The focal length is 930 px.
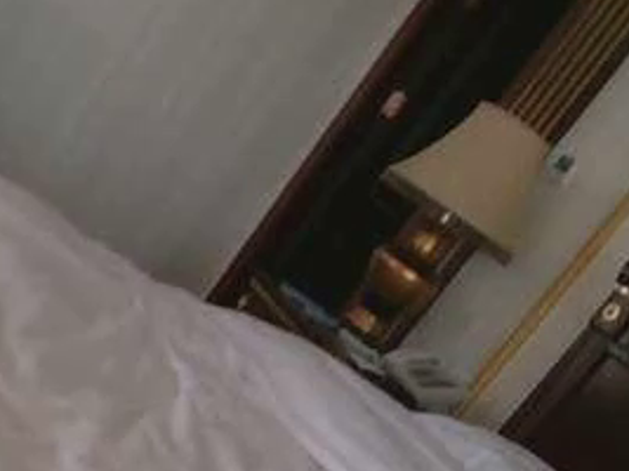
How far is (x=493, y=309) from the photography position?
2690 millimetres

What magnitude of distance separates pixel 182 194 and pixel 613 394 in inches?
76.91

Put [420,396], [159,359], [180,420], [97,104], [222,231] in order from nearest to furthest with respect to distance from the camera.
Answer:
1. [180,420]
2. [159,359]
3. [420,396]
4. [97,104]
5. [222,231]

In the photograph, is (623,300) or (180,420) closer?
(180,420)

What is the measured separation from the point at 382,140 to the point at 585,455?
1.845m

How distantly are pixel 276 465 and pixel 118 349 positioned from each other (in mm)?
239

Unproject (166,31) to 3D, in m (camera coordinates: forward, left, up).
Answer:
(3.433, 0.541, 0.727)

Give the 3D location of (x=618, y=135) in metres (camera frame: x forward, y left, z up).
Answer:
(2.702, -0.799, 0.255)

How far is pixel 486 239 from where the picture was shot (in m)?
2.559

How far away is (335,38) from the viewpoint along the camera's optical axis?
3.726 metres

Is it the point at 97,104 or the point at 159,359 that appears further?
the point at 97,104

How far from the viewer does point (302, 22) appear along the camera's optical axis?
364.3 cm

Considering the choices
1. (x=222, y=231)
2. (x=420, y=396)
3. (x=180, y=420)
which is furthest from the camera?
(x=222, y=231)

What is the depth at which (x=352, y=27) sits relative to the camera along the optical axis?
3740 mm

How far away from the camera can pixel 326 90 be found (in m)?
3.789

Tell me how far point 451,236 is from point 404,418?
1176 mm

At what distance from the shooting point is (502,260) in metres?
2.714

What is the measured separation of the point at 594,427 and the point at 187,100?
1985mm

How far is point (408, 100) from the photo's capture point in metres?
3.771

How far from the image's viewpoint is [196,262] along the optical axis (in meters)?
3.809

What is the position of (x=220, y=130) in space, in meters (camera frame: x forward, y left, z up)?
(3.652, 0.370, 0.398)

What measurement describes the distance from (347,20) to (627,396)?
6.573 ft

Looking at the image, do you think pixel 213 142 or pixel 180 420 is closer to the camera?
pixel 180 420
